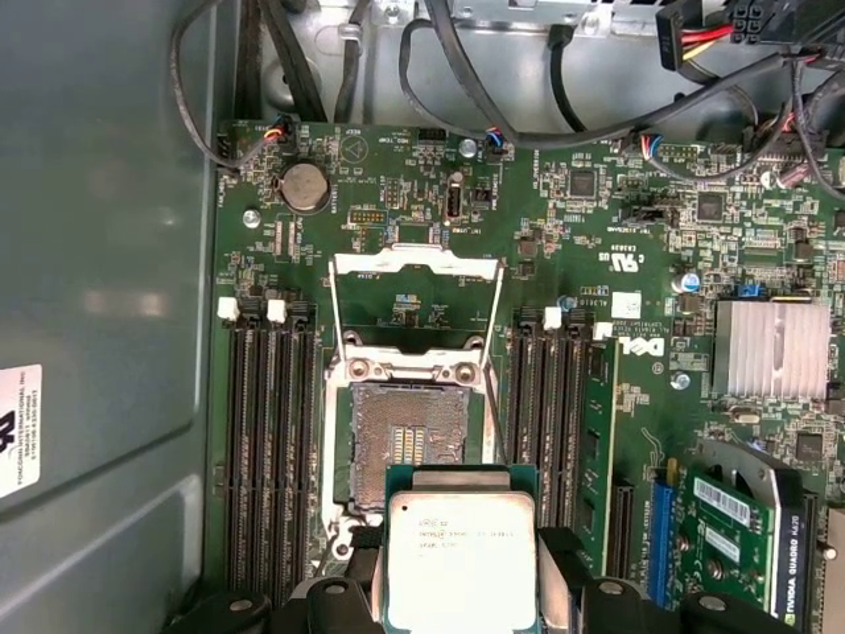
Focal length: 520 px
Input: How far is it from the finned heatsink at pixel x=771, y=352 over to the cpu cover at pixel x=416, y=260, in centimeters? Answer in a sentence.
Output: The distance from the finned heatsink at pixel x=771, y=352 to the cpu cover at pixel x=416, y=260 is 15.7 centimeters.
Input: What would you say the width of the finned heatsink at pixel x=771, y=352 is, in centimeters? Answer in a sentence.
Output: The true width of the finned heatsink at pixel x=771, y=352 is 4.6 centimeters.
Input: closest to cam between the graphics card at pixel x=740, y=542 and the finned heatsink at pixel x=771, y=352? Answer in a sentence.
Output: The nearer to the camera, of the graphics card at pixel x=740, y=542 and the finned heatsink at pixel x=771, y=352, is the graphics card.
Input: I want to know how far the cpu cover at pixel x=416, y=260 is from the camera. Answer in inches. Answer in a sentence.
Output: The distance from the camera to the cpu cover at pixel x=416, y=260 is 8.9 inches.
